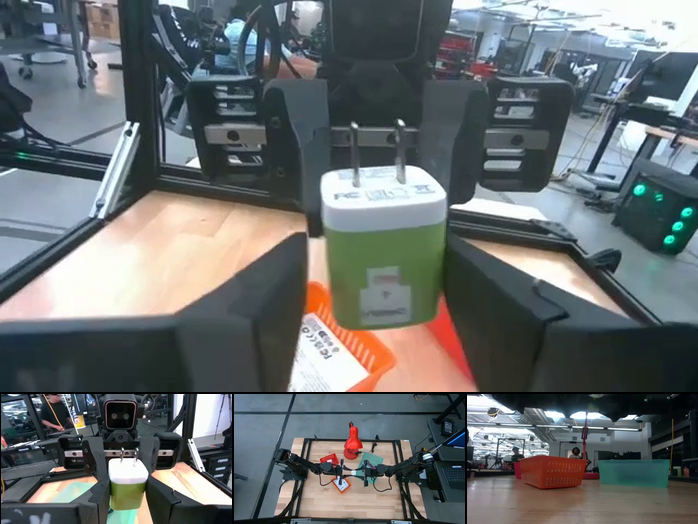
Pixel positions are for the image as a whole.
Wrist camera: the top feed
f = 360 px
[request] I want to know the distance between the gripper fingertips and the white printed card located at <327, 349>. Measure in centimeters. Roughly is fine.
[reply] 22 cm
